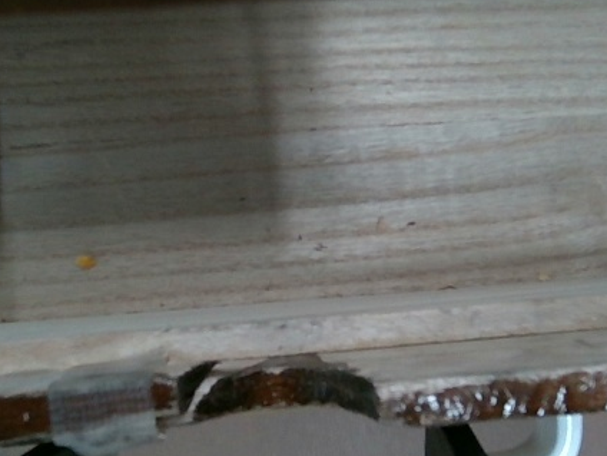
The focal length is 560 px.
the point at (457, 3) depth (from camera)	16 cm
the point at (457, 115) depth from viewpoint	16 cm
the point at (431, 304) distance to camera	13 cm
viewer distance to the point at (108, 72)	16 cm
the point at (259, 200) observed depth	16 cm
distance from camera to the point at (372, 268)	16 cm
measured distance the point at (259, 200) to the point at (372, 268)	4 cm
